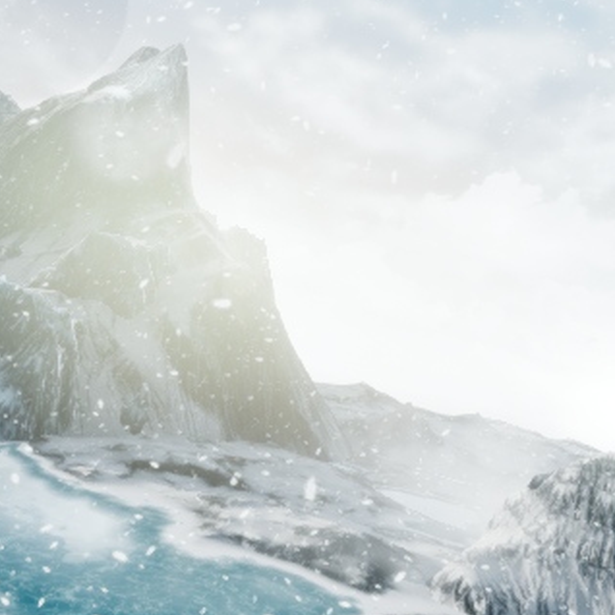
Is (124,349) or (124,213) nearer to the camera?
(124,349)

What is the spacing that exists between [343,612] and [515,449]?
5556 cm

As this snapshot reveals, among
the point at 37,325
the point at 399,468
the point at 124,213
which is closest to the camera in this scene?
the point at 37,325

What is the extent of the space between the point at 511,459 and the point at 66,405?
38163 mm

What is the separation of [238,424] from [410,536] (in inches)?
580

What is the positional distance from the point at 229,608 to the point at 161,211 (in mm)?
37956

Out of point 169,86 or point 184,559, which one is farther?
point 169,86

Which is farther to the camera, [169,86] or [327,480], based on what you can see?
[169,86]

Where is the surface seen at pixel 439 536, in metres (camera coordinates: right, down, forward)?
(5.31, 9.05, 25.02)

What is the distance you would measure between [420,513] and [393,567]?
443 inches

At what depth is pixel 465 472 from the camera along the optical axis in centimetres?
4373

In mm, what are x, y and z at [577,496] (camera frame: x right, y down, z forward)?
(8599, 5949, 19762)

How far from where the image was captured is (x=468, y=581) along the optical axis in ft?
56.3

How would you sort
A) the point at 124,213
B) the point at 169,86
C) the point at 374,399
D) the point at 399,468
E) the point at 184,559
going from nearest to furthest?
the point at 184,559
the point at 399,468
the point at 124,213
the point at 169,86
the point at 374,399

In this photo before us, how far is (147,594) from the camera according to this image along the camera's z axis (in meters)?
14.1

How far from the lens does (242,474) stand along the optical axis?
87.8 feet

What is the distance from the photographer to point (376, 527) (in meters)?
23.4

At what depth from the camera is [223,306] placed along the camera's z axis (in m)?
39.2

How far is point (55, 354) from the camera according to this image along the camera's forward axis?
1113 inches

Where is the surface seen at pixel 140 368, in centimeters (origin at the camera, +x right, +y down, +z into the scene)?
(-864, 309, 3277)

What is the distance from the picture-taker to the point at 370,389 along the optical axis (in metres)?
78.1

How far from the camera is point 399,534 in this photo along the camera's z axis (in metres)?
22.6

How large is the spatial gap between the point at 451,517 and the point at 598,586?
12.8 m
